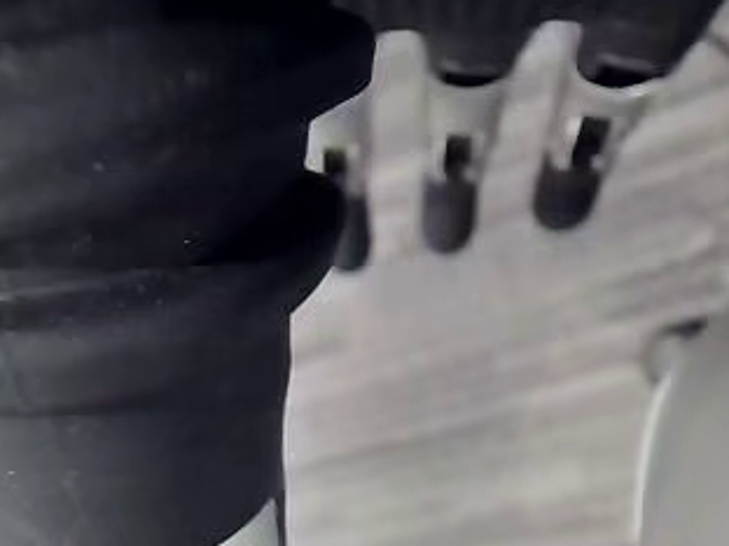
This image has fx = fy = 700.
Relative to the camera, point (342, 484) is deeper than point (64, 325) by 0.530m.
The camera sees point (442, 311) at a depth of 0.570m.
The range from the camera to point (641, 66) is 0.109m.
From the lens, point (494, 409) is about 0.539m away.
Measured from the camera, point (419, 358) is 0.571m away.
From the look of it, point (711, 134) is 0.578m from the camera.
